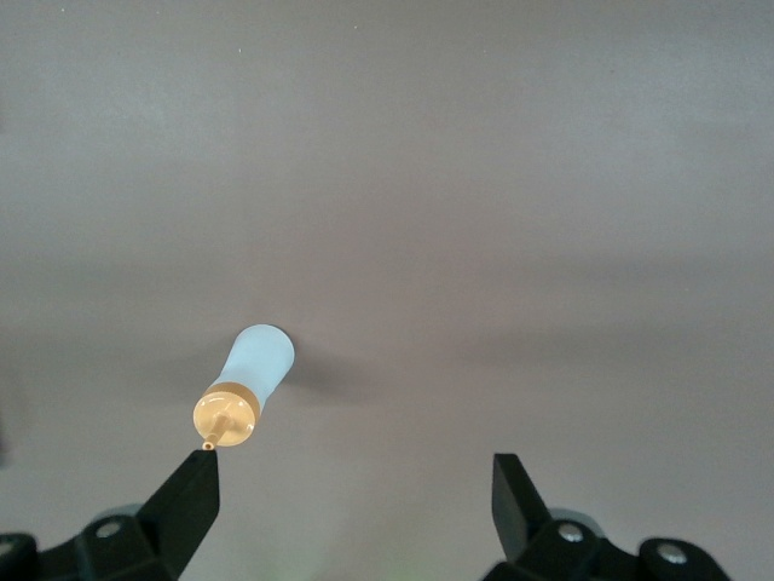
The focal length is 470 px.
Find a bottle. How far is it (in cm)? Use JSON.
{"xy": [226, 414], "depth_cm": 39.5}
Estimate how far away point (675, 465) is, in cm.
58.7
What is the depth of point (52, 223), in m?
0.51
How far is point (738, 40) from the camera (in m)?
0.46
